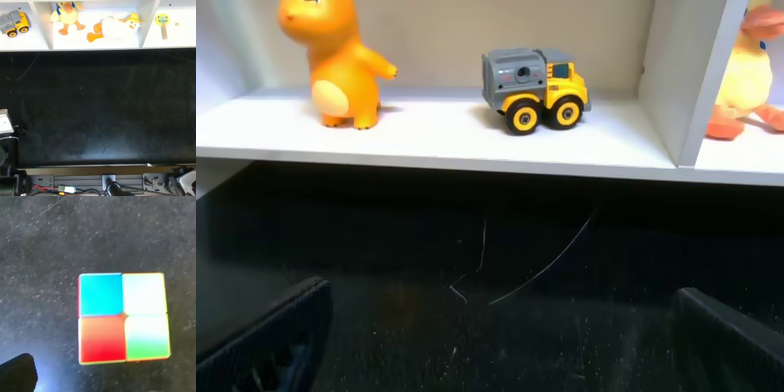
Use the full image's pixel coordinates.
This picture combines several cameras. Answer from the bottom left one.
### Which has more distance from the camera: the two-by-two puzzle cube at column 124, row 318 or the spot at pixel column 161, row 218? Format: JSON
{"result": "spot at pixel column 161, row 218"}

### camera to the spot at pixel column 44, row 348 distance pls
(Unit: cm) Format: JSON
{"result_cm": 17.7}

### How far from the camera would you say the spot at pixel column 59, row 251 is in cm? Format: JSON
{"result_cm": 19.4}

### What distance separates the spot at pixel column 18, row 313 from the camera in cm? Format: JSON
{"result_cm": 18.4}

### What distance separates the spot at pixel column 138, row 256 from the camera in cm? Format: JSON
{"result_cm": 18.8}

